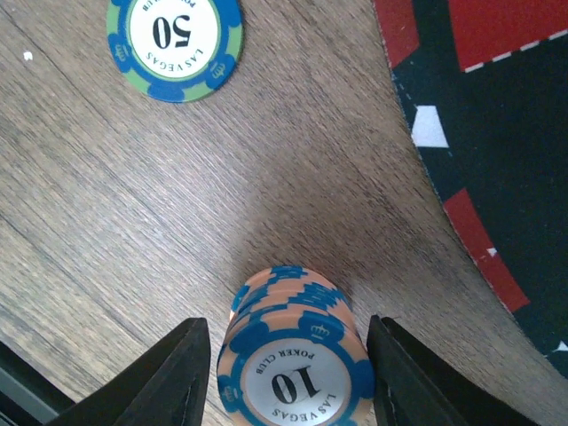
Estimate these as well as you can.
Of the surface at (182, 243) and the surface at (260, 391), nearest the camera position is the surface at (260, 391).
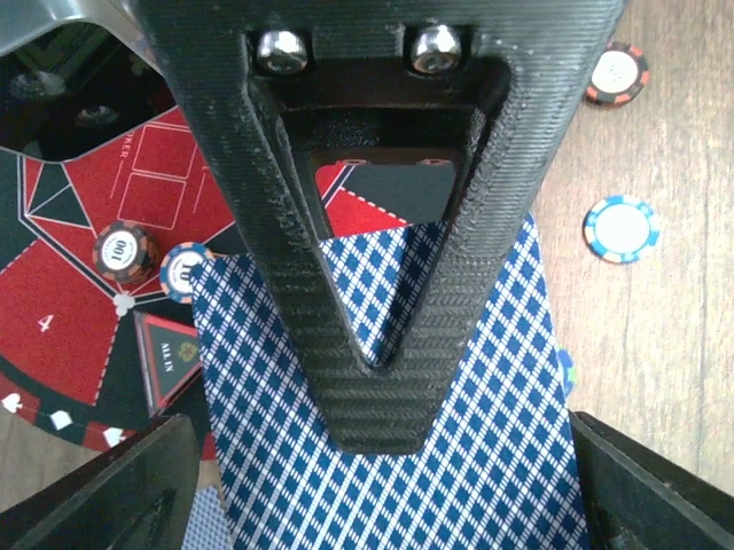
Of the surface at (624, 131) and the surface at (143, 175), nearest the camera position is the surface at (624, 131).
